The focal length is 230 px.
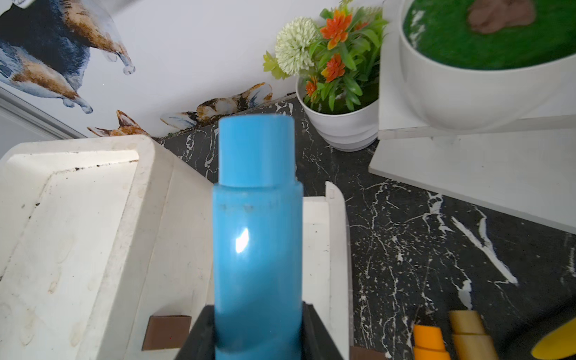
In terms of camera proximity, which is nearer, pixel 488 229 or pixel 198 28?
pixel 488 229

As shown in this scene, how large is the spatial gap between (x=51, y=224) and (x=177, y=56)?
34.4cm

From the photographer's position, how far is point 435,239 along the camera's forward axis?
0.317 m

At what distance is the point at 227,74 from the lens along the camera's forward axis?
46.6 centimetres

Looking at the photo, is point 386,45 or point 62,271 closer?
point 62,271

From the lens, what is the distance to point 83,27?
36.2 centimetres

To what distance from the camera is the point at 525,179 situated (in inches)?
11.84

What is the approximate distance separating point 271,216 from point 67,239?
212mm

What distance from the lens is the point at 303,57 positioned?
0.995 ft

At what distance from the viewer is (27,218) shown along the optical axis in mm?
208

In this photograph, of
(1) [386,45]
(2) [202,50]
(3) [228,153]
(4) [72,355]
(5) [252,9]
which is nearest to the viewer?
(3) [228,153]

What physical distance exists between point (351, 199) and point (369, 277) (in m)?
0.105

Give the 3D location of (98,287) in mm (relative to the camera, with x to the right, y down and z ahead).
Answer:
(-130, 69, 145)

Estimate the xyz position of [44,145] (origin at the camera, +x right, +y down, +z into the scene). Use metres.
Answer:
(-0.236, -0.032, 0.200)

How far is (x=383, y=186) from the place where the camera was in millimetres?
362

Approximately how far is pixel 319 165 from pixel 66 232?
0.338 m

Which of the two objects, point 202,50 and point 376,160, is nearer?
point 376,160

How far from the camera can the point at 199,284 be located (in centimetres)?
21.0

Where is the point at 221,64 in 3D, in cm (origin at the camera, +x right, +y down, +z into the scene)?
(-12.9, -20.8, 44.4)

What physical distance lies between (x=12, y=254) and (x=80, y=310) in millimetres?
137

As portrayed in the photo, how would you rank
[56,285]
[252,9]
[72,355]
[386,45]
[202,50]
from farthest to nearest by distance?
[202,50]
[252,9]
[386,45]
[56,285]
[72,355]

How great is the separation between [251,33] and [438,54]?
1.092 feet

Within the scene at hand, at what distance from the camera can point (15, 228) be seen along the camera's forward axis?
19.8 cm
